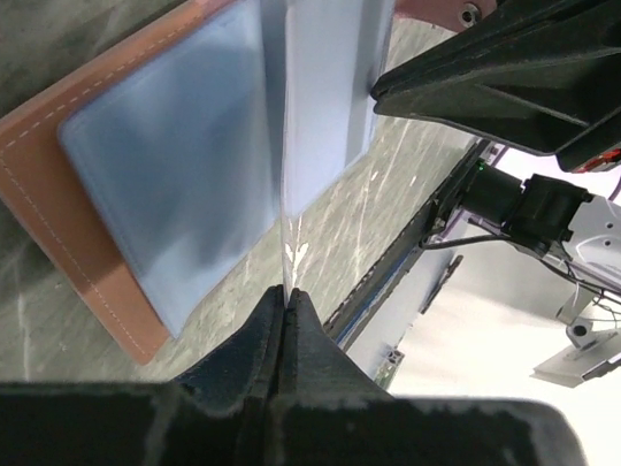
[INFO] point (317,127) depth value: 17 cm
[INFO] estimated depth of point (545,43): 16 cm
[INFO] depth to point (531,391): 120 cm
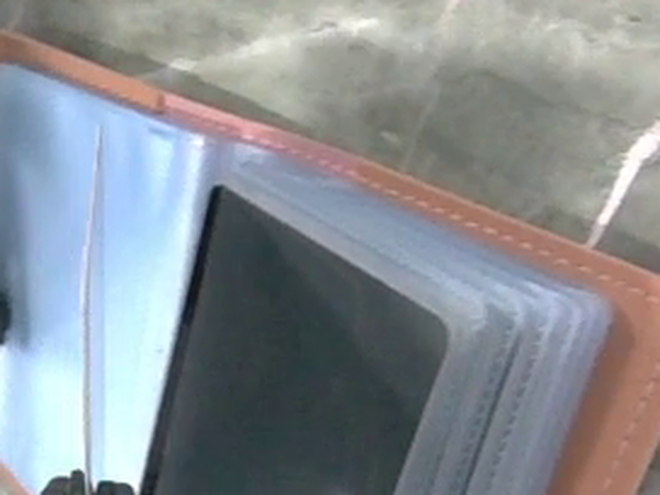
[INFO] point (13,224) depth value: 22 cm
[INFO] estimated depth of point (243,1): 19 cm
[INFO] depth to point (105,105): 20 cm
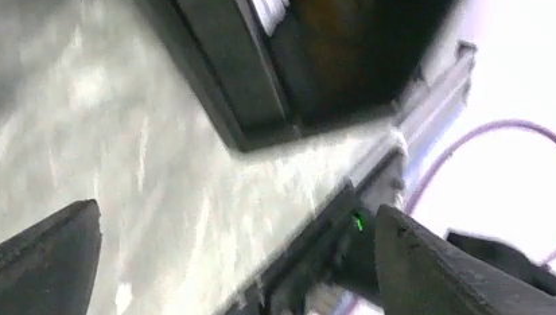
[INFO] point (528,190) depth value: 66 cm
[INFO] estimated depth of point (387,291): 14 cm
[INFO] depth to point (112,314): 25 cm
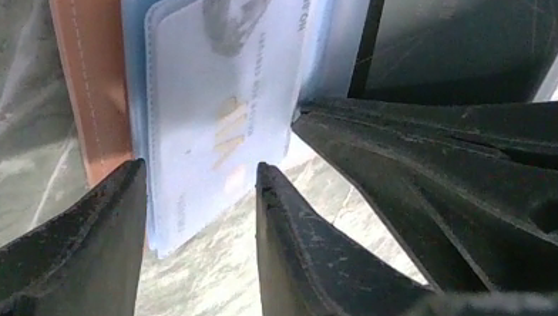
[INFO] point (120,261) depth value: 11 cm
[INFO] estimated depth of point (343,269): 9 cm
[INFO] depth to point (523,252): 17 cm
